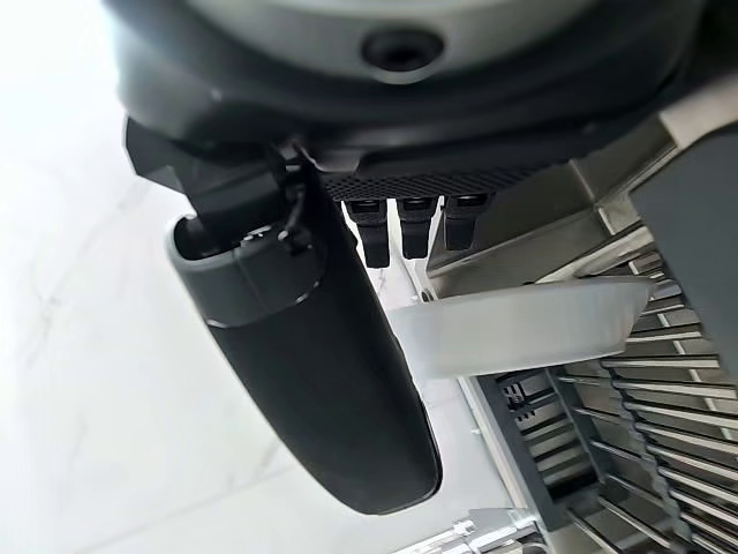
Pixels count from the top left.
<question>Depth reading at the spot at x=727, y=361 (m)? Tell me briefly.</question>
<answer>Estimated at 0.099 m.</answer>
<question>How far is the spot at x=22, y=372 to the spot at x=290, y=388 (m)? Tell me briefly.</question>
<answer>About 0.740 m, straight-line.</answer>
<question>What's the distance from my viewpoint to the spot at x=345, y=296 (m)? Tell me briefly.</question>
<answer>0.069 m.</answer>
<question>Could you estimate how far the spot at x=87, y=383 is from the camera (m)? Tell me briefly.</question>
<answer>Around 0.559 m.</answer>
